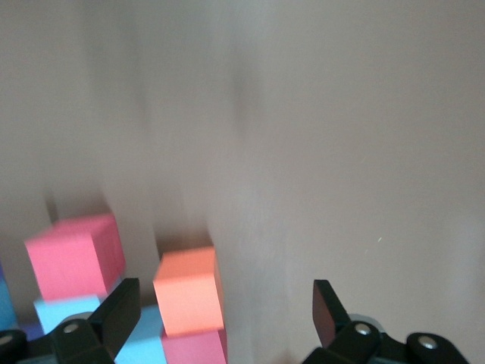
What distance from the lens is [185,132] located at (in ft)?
1.011

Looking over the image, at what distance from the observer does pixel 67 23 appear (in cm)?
27.8

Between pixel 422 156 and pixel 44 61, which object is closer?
pixel 44 61

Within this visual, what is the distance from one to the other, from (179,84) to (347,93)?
0.176 m

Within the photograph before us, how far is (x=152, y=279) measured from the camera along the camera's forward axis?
34.2cm

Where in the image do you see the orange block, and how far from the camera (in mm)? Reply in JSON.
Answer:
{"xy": [189, 292], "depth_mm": 275}

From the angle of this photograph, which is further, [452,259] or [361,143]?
[452,259]

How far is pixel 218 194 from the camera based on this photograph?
12.80 inches

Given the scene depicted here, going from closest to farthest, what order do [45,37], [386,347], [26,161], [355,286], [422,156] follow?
[386,347]
[45,37]
[26,161]
[422,156]
[355,286]

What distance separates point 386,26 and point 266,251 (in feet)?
0.896

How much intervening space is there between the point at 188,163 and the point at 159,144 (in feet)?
0.117

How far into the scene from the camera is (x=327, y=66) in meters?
0.305

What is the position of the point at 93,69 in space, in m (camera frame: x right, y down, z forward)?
(-0.150, -0.115, 0.288)

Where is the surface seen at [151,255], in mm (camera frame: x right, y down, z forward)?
(-107, 80, 336)

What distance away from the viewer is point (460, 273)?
1.222 feet

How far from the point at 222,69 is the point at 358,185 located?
7.70 inches

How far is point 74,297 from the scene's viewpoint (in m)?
0.278

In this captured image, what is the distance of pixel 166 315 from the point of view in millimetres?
277
